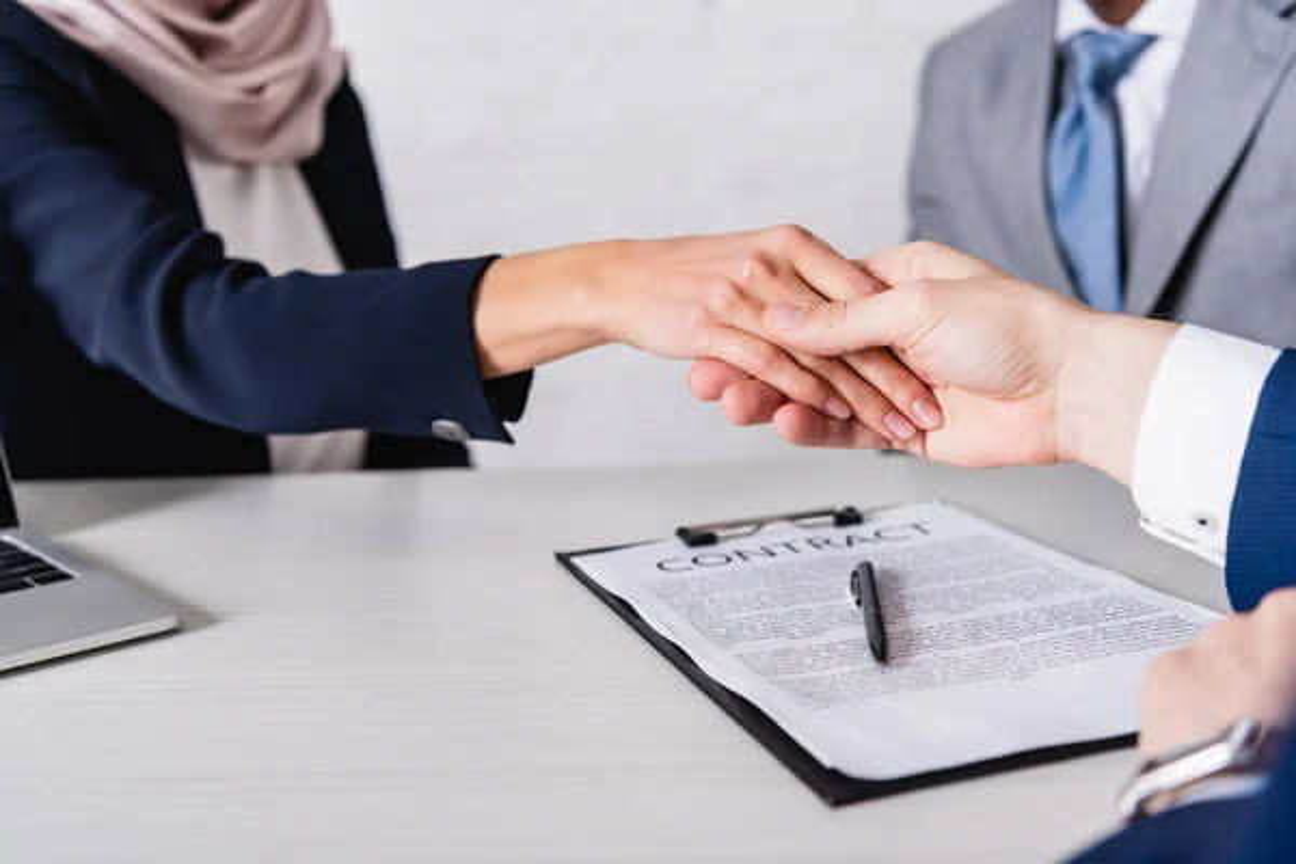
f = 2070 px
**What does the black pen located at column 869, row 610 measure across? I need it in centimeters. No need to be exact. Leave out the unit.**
1

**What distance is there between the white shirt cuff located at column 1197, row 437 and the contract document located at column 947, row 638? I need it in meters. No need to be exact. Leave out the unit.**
0.18

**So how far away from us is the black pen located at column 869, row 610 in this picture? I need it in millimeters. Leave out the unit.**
1045

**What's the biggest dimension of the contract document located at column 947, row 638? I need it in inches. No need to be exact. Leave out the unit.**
12

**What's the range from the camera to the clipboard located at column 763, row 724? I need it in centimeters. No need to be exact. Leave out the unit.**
95

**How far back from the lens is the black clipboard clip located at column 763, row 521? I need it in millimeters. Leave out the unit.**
1237

